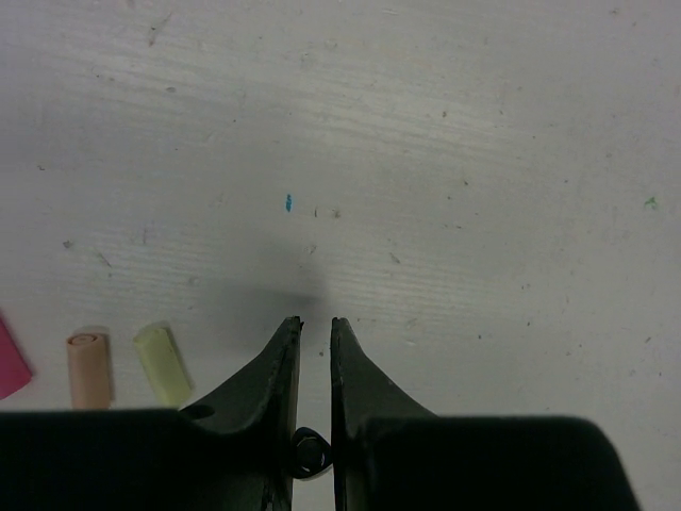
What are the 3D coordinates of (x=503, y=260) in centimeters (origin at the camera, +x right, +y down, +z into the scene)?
(6.6, 0.1, 17.5)

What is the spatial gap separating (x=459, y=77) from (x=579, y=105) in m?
0.053

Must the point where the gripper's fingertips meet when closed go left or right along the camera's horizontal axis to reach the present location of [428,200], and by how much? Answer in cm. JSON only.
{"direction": "right", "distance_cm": 4.0}

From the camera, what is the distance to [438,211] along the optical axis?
164mm

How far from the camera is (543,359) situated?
193 mm

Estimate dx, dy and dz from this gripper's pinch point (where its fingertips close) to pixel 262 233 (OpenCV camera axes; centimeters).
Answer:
(-2.3, -3.4, 0.5)

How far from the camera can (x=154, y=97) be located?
0.135m

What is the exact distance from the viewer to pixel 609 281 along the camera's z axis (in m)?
0.188

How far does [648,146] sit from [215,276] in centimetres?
18.6

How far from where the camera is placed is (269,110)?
143 mm

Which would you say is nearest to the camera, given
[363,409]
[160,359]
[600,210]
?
[363,409]

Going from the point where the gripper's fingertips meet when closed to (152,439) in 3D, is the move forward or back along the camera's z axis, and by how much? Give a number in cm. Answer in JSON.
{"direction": "back", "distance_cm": 11.4}

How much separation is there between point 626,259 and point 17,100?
0.796ft

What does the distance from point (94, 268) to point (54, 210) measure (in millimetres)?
23

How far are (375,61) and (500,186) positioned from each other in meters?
0.069

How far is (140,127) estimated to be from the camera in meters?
0.137

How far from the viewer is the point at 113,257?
14.6cm

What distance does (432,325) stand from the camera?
17.8 centimetres

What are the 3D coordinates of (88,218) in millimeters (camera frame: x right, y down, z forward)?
(-89, -14, 141)

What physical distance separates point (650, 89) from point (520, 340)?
11.6 centimetres

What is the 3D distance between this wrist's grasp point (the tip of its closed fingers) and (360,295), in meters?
0.026

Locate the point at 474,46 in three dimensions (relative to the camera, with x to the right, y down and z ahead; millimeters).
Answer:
(46, -77, 149)

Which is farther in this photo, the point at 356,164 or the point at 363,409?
the point at 356,164

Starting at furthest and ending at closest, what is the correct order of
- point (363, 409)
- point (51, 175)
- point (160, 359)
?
point (160, 359) > point (51, 175) > point (363, 409)

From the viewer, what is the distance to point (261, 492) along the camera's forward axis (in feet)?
0.206

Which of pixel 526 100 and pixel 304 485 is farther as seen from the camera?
pixel 304 485

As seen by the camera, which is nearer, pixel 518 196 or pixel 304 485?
pixel 518 196
